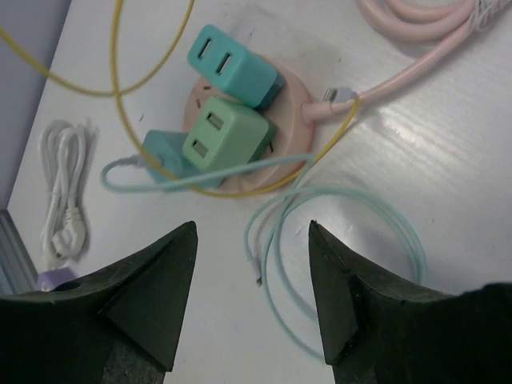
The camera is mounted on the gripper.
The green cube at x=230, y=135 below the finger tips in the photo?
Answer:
No
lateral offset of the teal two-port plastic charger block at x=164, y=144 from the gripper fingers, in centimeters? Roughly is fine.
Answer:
6 centimeters left
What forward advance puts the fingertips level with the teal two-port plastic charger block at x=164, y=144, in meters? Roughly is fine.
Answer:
Approximately 0.07 meters
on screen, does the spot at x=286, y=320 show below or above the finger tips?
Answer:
Below
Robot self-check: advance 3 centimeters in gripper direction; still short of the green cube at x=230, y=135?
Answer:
Yes
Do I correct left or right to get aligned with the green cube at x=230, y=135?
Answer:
Left
